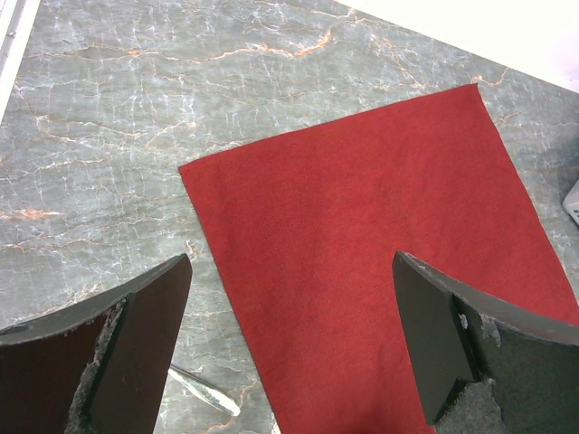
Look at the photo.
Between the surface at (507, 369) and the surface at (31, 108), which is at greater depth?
the surface at (31, 108)
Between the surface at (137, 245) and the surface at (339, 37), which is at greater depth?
the surface at (339, 37)
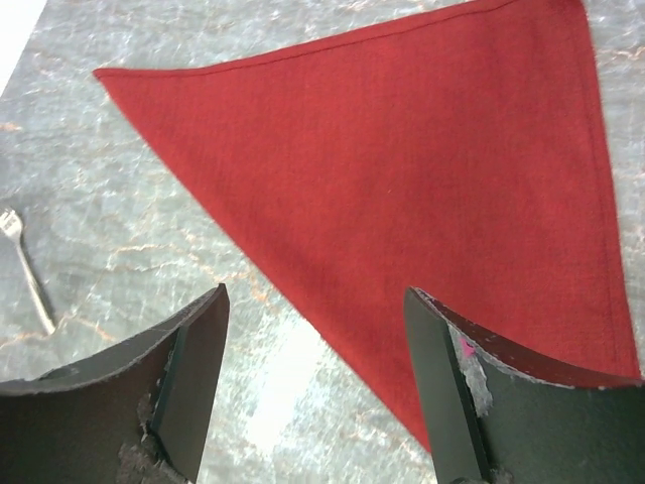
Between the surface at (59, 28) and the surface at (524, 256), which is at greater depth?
the surface at (59, 28)
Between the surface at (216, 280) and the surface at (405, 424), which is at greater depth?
the surface at (216, 280)
